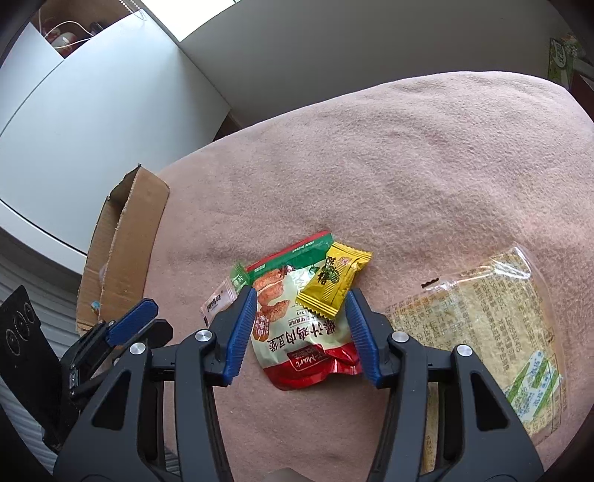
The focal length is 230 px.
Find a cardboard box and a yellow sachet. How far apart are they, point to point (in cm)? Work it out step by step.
Cardboard box: at (130, 215), depth ~ 23.3 cm
Yellow sachet: at (325, 293), depth ~ 12.9 cm
Offset across the image ~ 23.5 cm
Depth offset = 23.3 - 12.9 = 10.4 cm
Distance = sqrt(offset across the image**2 + depth offset**2) = sqrt(23.5**2 + 10.4**2) = 25.7 cm
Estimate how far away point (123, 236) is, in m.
0.22
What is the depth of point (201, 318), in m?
0.18
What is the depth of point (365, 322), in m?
0.09
